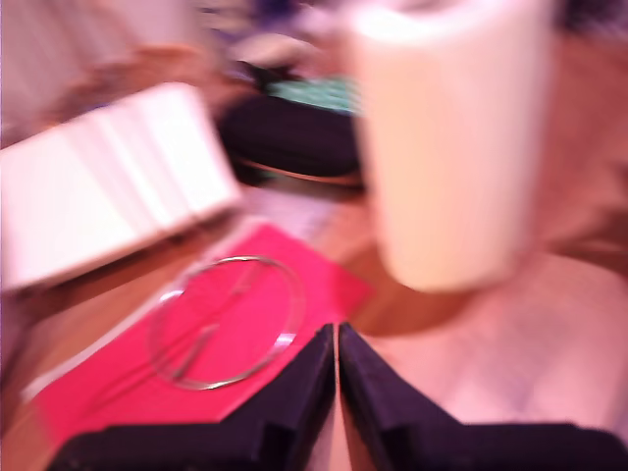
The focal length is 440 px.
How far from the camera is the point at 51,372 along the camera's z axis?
396mm

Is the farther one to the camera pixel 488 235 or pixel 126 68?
pixel 126 68

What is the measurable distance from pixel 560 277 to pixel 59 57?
0.68 m

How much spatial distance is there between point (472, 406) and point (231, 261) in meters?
0.25

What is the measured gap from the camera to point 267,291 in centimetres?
40.2

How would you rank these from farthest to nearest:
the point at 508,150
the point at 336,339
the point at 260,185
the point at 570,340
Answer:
1. the point at 260,185
2. the point at 570,340
3. the point at 508,150
4. the point at 336,339

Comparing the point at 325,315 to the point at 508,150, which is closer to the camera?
the point at 508,150

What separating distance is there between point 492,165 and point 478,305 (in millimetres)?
124

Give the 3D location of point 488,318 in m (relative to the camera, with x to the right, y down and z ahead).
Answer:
(0.128, 0.059, 0.339)

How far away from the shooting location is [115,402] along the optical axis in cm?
35.6

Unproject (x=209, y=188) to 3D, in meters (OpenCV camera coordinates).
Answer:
(-0.109, -0.051, 0.435)

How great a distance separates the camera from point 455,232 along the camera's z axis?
311 mm

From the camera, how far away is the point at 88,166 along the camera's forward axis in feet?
1.51

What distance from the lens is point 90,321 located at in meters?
0.43

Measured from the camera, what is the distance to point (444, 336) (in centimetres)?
33.6

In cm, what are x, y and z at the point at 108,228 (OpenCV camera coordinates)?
(-20.2, -1.2, 42.4)

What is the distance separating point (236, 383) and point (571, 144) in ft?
1.33

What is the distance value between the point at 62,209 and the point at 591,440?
1.589 feet

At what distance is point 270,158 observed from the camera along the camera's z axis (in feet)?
1.67

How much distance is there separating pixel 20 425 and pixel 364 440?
1.295 ft

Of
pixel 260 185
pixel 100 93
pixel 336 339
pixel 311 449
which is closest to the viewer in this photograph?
pixel 311 449

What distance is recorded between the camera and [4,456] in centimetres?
35.0

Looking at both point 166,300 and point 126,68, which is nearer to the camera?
point 166,300
